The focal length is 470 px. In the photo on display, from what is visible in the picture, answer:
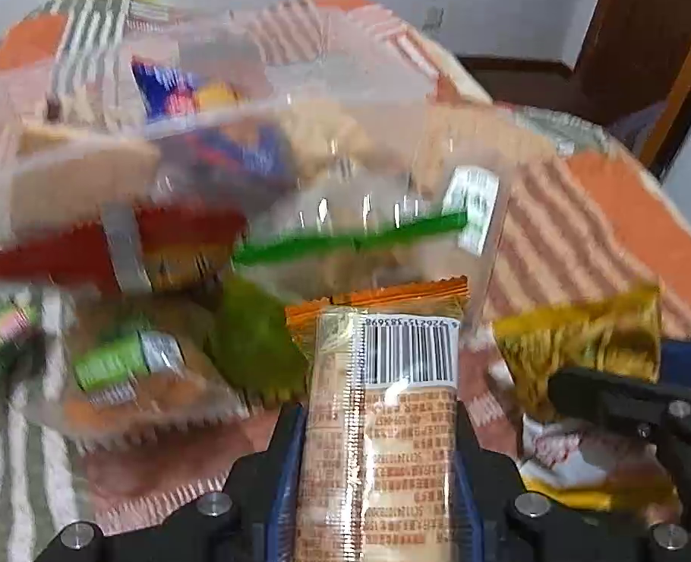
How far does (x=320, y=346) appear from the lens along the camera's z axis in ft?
0.369

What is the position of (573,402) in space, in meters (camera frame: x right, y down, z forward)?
(0.075, 0.040, 0.136)

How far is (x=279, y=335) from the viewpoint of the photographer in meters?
0.165

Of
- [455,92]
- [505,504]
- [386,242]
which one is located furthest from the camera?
[455,92]

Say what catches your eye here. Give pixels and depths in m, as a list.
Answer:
- orange-edged snack packet (380, 453): 0.096 m

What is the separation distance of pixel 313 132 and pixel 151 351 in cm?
12.3

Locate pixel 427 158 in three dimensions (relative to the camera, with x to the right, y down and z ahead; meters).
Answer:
(0.052, -0.079, 0.290)

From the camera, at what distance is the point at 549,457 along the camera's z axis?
143 millimetres

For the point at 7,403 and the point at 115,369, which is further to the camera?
the point at 7,403

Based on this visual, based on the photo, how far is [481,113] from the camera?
33.3 centimetres

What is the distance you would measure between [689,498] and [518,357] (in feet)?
0.295

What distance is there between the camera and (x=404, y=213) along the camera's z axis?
0.170m

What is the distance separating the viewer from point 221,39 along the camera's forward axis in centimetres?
28.7

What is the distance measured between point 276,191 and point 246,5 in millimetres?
1520

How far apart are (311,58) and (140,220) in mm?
252

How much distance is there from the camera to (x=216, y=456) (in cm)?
15.8

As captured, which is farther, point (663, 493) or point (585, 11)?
point (585, 11)

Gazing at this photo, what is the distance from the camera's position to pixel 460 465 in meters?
0.089
